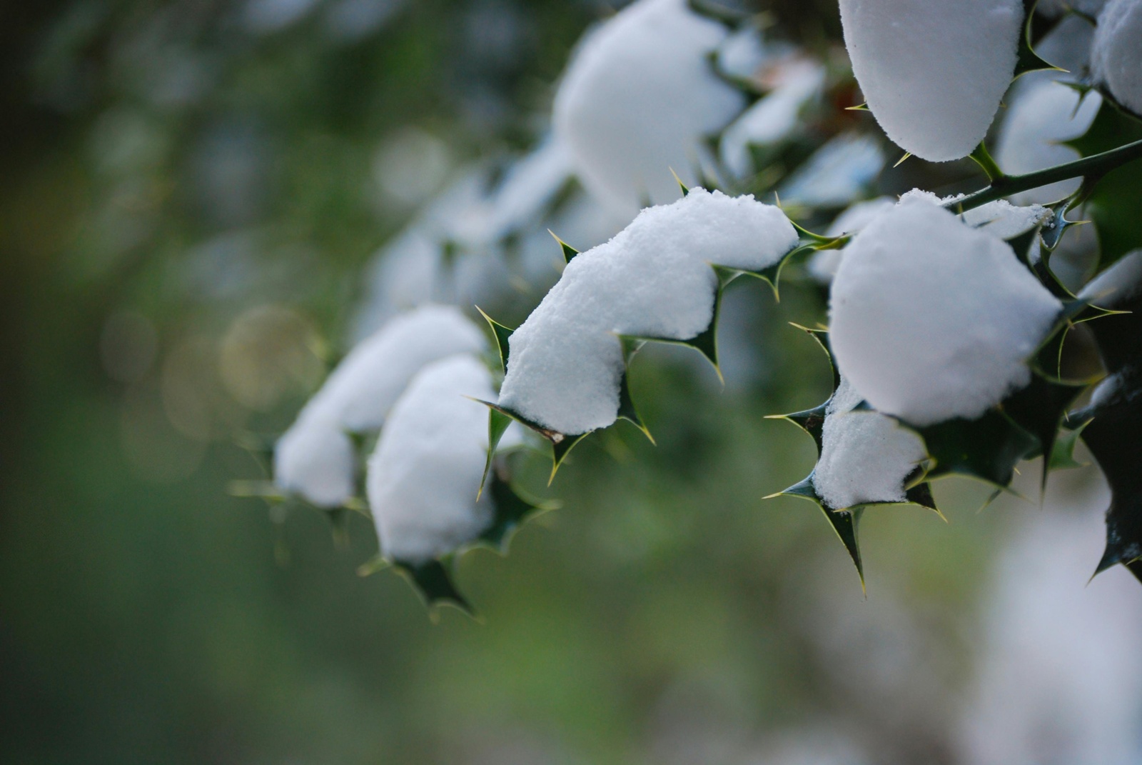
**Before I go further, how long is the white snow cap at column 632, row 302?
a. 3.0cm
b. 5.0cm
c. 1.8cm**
b

